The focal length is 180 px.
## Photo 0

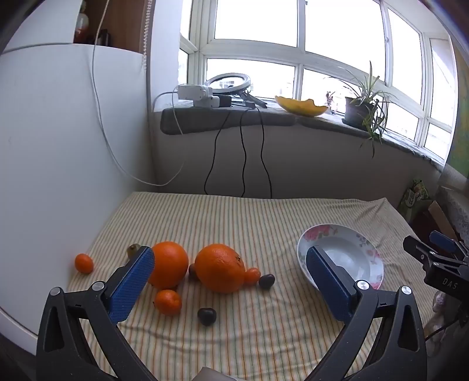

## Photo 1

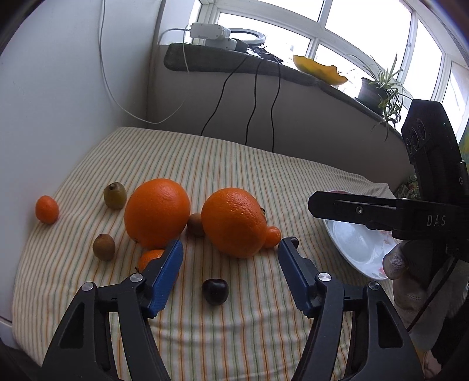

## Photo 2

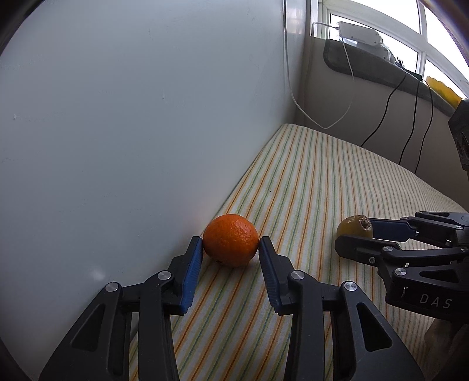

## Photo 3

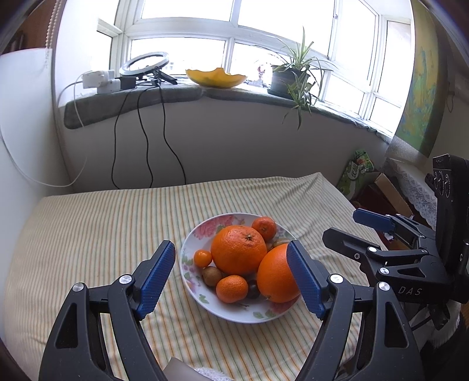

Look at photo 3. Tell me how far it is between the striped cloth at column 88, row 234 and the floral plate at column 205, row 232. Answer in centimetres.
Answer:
Around 22.0 centimetres, point to point.
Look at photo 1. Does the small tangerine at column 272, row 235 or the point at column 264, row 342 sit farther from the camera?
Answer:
The small tangerine at column 272, row 235, by depth.
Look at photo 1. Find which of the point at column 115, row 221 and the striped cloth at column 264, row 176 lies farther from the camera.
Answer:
The striped cloth at column 264, row 176 is farther.
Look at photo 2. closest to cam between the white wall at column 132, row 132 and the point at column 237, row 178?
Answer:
Closer: the white wall at column 132, row 132
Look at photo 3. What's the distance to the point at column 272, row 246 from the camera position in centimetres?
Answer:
The point at column 272, row 246 sits about 25.6 centimetres away.
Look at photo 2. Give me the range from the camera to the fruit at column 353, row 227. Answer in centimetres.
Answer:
About 11.8 centimetres from the camera.
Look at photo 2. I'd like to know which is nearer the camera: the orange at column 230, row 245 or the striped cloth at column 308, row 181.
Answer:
The orange is closest.
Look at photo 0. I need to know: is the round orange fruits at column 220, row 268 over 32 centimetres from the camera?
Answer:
No
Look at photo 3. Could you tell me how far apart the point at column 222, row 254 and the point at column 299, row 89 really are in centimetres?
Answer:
roughly 45.9 centimetres
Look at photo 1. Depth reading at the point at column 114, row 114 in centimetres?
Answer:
30.9 centimetres or so.
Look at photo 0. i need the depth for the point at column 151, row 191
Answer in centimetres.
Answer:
58.1 centimetres or so.
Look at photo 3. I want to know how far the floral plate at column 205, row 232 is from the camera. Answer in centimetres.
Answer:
The camera is 27.1 centimetres from the floral plate at column 205, row 232.
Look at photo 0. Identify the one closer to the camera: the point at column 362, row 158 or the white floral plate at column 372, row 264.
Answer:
The white floral plate at column 372, row 264, I think.
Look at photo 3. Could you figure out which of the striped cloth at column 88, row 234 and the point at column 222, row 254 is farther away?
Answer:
The striped cloth at column 88, row 234, it's more distant.
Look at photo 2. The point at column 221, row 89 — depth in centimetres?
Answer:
About 9.9 centimetres from the camera.
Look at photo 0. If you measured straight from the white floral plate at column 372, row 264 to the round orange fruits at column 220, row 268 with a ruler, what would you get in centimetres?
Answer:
Close to 28.0 centimetres.
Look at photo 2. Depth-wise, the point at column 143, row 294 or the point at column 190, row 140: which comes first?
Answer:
Pretty sure it's the point at column 143, row 294.
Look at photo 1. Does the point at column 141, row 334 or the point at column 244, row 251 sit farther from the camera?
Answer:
The point at column 244, row 251 is more distant.
